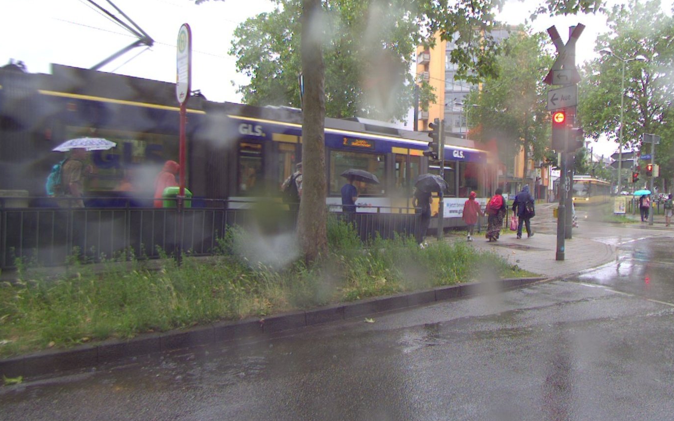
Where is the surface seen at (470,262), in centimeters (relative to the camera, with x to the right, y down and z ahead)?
(233, 86, 834)

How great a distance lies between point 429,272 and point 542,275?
2.13m

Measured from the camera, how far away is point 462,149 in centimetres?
1697

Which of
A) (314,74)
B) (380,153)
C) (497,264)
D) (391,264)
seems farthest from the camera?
(380,153)

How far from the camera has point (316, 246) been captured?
6962mm

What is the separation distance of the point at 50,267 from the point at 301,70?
431cm

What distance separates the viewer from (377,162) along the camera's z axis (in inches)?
553

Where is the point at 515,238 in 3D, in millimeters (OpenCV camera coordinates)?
(5216, 786, 13901)

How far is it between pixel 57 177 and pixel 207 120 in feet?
12.5

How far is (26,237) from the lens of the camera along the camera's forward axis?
251 inches

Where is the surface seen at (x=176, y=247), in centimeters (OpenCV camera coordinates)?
(-239, 54, 756)

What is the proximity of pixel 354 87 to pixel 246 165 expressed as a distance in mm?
20871

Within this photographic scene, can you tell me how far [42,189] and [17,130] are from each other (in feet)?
6.67

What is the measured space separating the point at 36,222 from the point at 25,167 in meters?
2.69

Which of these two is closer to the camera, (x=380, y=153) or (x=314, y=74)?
(x=314, y=74)

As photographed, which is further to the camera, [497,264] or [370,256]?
[497,264]

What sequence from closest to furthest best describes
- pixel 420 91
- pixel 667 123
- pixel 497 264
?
pixel 497 264 < pixel 420 91 < pixel 667 123

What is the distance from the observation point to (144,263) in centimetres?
723

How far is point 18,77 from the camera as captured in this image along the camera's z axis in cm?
854

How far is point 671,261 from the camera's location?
975 centimetres

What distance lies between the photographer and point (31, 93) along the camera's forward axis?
8.50 meters

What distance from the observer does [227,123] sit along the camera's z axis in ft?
35.4

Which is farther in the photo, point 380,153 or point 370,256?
point 380,153
